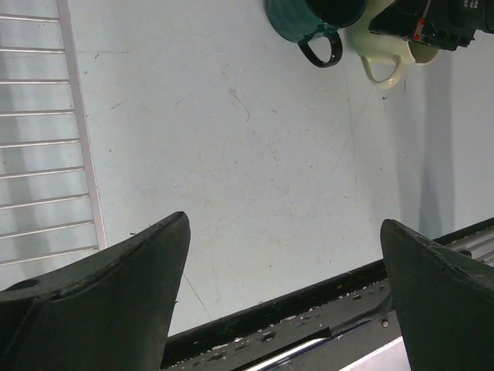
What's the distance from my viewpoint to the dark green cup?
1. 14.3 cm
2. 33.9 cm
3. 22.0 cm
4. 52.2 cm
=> 2
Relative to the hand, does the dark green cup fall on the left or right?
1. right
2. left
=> 1
